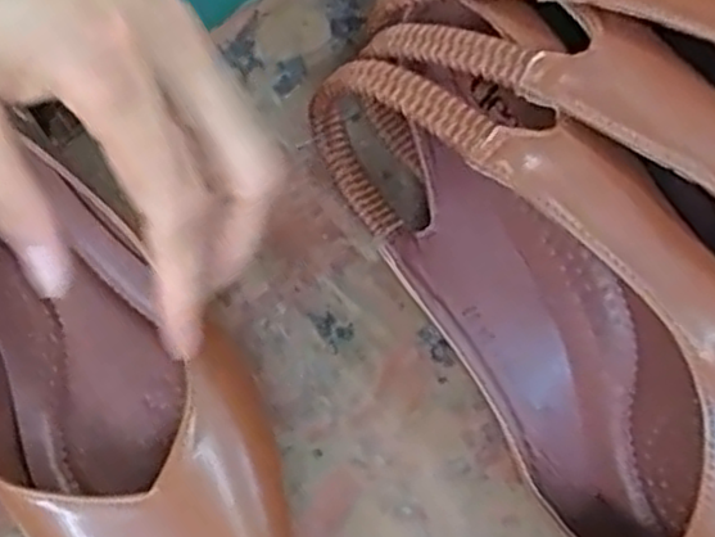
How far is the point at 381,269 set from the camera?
1.091 feet

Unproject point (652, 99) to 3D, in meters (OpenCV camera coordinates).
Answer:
(0.080, -0.046, 0.260)

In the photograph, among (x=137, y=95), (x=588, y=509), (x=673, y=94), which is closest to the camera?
(x=137, y=95)

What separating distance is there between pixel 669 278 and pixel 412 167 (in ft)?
0.351

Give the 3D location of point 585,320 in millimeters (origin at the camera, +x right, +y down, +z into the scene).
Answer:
(71, 17, 292)

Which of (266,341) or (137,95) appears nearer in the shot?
(137,95)

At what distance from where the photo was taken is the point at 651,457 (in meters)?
0.284

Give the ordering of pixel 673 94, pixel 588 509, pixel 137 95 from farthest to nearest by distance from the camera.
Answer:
pixel 588 509 > pixel 673 94 > pixel 137 95

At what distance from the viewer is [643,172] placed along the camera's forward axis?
0.841ft

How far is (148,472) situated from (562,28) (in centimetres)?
18.7

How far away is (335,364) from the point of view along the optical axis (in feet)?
1.036

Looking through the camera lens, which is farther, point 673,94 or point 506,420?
point 506,420

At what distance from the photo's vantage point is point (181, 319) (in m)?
0.230

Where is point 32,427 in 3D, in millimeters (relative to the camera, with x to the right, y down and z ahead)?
(-111, 54, 287)

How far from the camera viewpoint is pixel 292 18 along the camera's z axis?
0.367 m

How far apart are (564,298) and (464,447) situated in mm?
61

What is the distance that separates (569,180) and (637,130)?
22 millimetres

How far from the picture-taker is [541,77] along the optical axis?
0.259m

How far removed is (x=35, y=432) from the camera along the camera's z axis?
0.939ft

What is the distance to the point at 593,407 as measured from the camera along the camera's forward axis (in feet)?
0.973

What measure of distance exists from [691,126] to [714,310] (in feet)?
0.167

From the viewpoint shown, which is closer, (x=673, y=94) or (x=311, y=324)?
(x=673, y=94)
